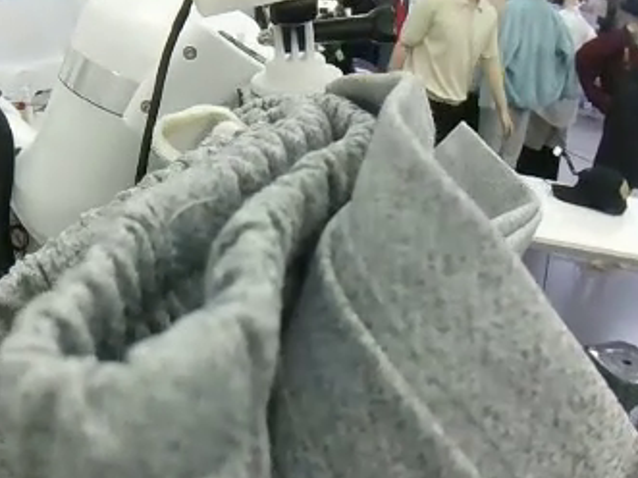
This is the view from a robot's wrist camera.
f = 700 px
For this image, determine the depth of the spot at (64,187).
0.39 meters.
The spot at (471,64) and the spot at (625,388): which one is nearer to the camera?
The spot at (625,388).
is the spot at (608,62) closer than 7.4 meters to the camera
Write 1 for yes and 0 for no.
1
